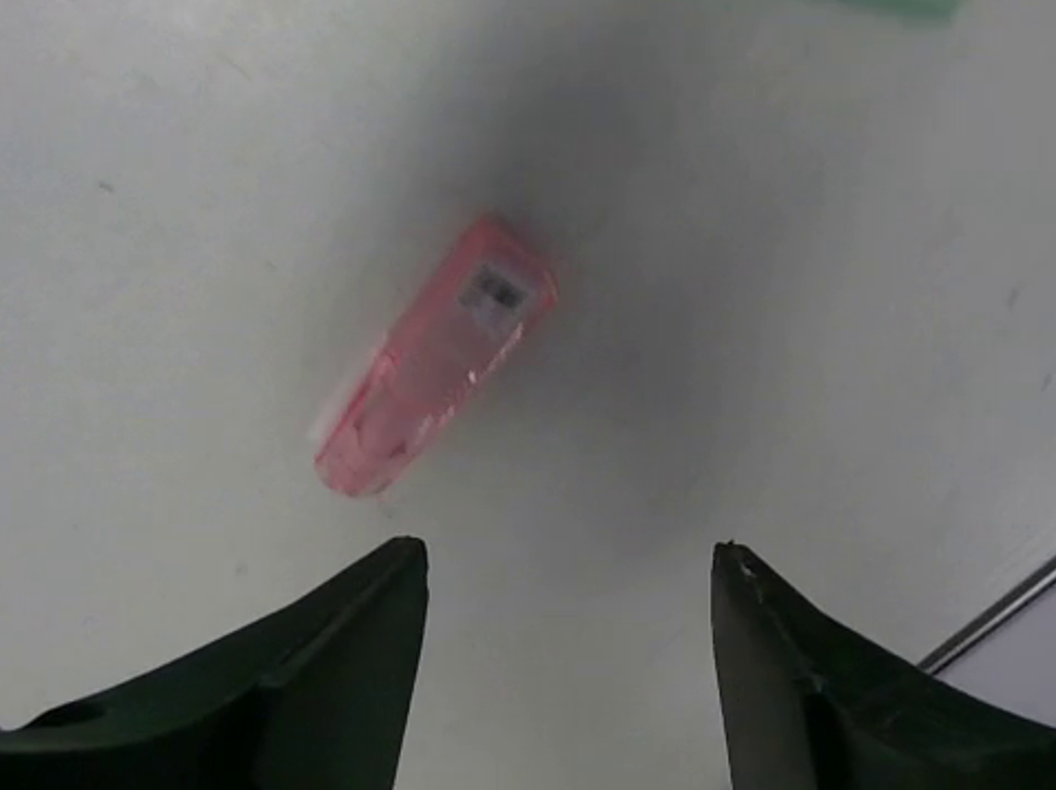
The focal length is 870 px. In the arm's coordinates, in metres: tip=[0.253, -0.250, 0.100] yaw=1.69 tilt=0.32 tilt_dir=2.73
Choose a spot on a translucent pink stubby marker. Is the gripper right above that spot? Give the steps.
Translucent pink stubby marker: at (437, 355)
Spot straight below the gripper: (522, 342)
Error right in the image ≈ -0.020 m
Error up in the image ≈ -0.001 m
Image right, in the arm's axes = (cos(yaw), sin(yaw)) = (cos(1.69), sin(1.69)) = (-0.119, 0.993)
Image up, in the arm's axes = (-sin(yaw), cos(yaw)) = (-0.993, -0.119)
Move = error right * image right + error up * image up = -0.020 * (-0.119, 0.993) + (-0.001) * (-0.993, -0.119) = (0.003, -0.020) m
Target = tip + move = (0.253, -0.250) + (0.003, -0.020) = (0.256, -0.270) m
Distance to move = sqrt(0.003^2 + (-0.020)^2) = 0.02022 m
Lined up (within 0.02 m)? 0.02022 >= 0.02, so no
